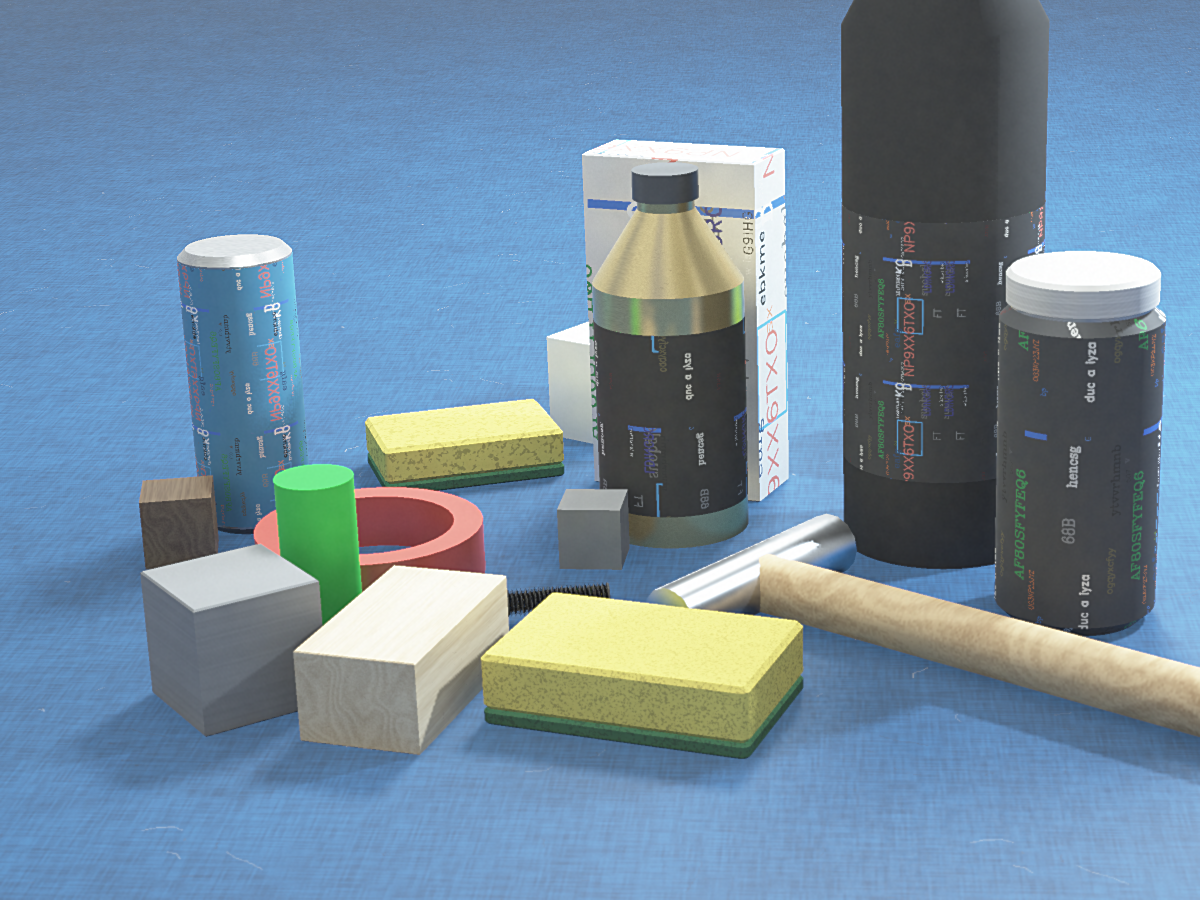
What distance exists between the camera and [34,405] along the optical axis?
1.338 meters

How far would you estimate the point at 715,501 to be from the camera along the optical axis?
108.0 cm

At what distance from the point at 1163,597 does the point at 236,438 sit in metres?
0.423

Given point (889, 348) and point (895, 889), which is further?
point (889, 348)

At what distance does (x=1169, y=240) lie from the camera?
1615 mm

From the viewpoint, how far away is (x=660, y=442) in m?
1.067

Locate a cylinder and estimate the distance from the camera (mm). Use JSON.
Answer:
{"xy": [321, 530], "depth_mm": 958}

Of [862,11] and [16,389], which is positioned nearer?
[862,11]

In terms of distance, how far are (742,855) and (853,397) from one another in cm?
30.3

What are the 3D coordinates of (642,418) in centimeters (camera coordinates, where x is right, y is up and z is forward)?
(1.9, 1.4, 106.6)

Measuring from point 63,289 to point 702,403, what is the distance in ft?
2.220

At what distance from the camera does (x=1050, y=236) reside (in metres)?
1.639

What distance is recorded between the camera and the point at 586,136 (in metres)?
2.059

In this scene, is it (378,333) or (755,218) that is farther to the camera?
(378,333)

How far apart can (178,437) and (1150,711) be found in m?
0.593

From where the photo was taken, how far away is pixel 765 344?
1122 millimetres

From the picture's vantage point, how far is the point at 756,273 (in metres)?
1.102

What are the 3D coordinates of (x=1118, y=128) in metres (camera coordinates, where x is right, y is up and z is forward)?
(0.437, 0.271, 2.004)
